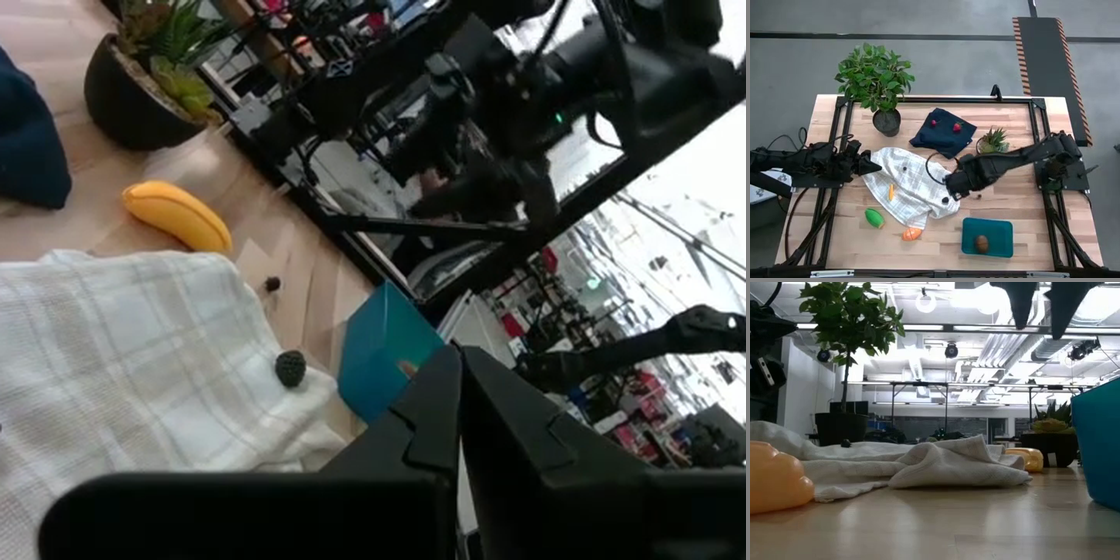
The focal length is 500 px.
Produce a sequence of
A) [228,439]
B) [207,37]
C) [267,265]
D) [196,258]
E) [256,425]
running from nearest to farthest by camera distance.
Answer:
[228,439] < [256,425] < [196,258] < [207,37] < [267,265]

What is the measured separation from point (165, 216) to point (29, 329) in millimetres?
201

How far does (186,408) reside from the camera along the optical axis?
0.294 meters

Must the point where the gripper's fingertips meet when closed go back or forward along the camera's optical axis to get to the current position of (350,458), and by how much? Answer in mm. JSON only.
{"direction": "back", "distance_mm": 47}

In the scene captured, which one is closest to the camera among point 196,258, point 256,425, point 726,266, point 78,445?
point 78,445

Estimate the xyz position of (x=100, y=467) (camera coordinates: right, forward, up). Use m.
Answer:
(-0.117, 0.228, -0.081)

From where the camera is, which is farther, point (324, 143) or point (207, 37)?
point (324, 143)

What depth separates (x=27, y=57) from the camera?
1.451 ft

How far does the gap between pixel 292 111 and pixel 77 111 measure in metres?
0.331

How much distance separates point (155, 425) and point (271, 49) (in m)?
1.802

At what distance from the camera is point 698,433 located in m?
3.239

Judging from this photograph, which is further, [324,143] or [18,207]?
[324,143]

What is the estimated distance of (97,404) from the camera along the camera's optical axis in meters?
0.243

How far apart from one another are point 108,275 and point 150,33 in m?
0.273

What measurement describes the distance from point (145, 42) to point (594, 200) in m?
0.604

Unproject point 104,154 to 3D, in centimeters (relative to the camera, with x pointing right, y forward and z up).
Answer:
(-22.1, 44.0, 10.4)

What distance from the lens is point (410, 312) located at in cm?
64.9

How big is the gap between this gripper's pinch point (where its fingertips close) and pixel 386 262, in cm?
77.1

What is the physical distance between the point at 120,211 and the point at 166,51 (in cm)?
15.9

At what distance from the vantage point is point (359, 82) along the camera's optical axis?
2.290ft

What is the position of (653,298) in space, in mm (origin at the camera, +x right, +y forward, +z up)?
(2307, 3931, -160)

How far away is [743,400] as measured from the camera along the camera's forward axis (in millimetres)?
3242

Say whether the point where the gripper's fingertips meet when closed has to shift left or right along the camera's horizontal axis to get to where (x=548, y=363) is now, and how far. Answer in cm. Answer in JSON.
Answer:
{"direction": "right", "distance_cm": 31.6}

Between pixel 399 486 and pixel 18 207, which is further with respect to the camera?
pixel 18 207

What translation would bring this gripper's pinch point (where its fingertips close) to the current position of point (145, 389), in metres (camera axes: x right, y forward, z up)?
(-0.139, 0.166, -0.037)

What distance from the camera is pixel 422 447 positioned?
0.206 ft

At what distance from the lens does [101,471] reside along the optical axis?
0.227 meters
